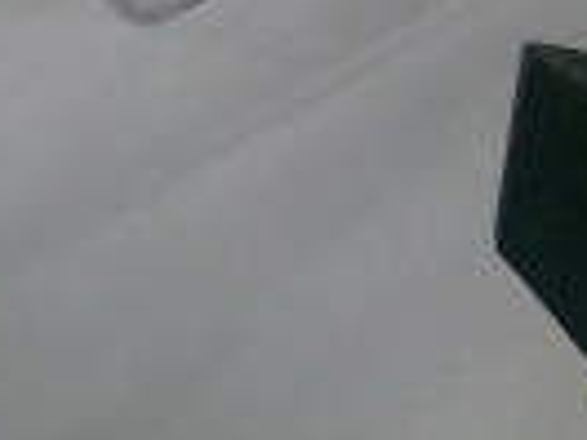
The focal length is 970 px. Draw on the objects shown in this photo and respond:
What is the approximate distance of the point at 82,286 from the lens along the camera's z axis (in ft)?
0.691

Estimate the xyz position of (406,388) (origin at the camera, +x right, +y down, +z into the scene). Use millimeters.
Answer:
(23, 35, 219)

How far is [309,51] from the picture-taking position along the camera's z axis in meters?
0.262

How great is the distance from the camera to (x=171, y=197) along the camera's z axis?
22.7 cm

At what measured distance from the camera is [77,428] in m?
0.196

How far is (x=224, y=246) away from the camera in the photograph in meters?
0.225

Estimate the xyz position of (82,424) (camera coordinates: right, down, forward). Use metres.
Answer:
(-0.043, 0.041, 0.196)

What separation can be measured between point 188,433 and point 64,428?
0.025 metres

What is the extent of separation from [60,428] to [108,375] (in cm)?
1.5

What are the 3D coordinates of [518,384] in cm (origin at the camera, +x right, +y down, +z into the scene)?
(4.7, 3.5, 22.7)

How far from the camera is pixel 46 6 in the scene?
0.247 m

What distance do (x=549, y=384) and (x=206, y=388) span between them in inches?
3.02

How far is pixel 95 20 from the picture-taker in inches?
9.80

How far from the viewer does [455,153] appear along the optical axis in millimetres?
256

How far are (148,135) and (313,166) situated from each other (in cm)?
4.1

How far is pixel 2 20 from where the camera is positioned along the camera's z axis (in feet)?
0.792

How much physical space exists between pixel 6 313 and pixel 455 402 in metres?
0.098
